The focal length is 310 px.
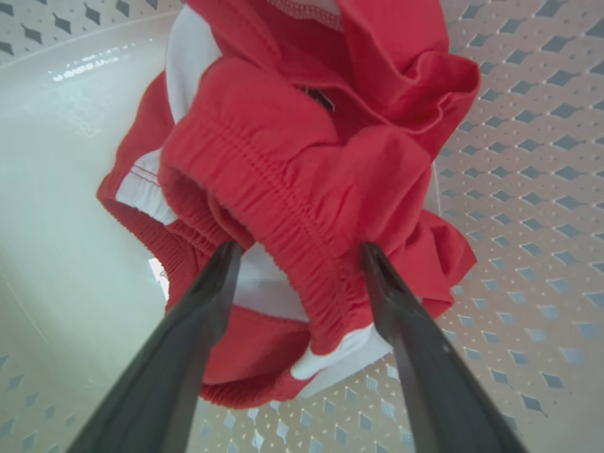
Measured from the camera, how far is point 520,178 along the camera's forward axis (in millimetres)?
135

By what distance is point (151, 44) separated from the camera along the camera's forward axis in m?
0.15

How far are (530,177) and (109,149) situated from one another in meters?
0.20

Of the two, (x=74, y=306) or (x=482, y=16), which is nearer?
(x=482, y=16)

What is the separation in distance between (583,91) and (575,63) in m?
0.01

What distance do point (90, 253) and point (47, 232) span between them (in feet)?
0.07

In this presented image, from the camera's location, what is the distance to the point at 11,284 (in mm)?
145

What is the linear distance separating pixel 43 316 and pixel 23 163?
0.08 m

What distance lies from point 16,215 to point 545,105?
0.24m

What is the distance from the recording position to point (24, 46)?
13.0 centimetres

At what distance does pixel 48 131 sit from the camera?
0.14 m

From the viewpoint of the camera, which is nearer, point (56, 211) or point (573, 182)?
point (573, 182)

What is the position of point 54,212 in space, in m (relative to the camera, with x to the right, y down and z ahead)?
(-0.127, -0.007, 0.151)

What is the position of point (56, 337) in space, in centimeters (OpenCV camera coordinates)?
(-13.2, 5.9, 15.4)

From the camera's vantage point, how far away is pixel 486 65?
0.431 ft

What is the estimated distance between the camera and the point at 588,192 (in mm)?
115

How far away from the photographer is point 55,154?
0.479 feet

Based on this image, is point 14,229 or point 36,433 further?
point 14,229

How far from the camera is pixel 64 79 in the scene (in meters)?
0.14

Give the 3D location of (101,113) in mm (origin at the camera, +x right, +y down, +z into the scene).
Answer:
(-99, -56, 149)
